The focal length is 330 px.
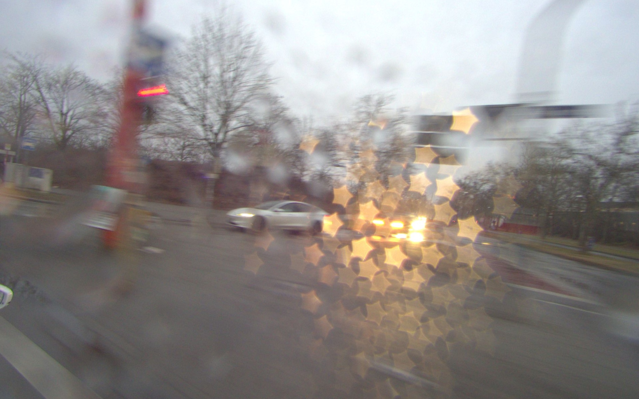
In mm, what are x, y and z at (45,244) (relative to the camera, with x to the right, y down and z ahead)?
(-5564, 696, 6628)

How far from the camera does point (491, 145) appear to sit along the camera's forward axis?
19.2 ft

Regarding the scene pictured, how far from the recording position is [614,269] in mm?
18484

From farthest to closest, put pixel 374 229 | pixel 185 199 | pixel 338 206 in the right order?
pixel 338 206 > pixel 374 229 > pixel 185 199

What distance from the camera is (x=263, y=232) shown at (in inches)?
519

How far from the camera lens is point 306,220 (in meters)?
14.4

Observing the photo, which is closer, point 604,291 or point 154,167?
point 604,291

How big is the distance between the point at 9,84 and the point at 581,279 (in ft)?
160

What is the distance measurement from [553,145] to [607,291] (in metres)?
7.37

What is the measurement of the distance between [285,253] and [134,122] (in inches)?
186

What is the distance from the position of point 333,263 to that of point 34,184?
1771 cm

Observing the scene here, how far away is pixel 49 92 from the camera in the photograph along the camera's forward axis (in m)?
29.4

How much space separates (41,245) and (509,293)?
28.3 ft

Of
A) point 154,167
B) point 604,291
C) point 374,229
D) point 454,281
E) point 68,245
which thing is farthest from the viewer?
point 154,167

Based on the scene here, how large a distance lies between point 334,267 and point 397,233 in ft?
43.6

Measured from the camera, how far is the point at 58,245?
6582 millimetres

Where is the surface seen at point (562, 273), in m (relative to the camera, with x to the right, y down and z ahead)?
(9.26, 2.42, 12.59)

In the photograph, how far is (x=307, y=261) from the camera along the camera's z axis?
331 inches

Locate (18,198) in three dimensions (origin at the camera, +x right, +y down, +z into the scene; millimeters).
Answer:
(-13805, -460, 14967)

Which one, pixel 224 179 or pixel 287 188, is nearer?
pixel 224 179

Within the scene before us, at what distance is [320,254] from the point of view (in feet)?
32.3

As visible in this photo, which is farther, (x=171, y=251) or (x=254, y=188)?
(x=254, y=188)

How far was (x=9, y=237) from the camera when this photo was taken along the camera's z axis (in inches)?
266
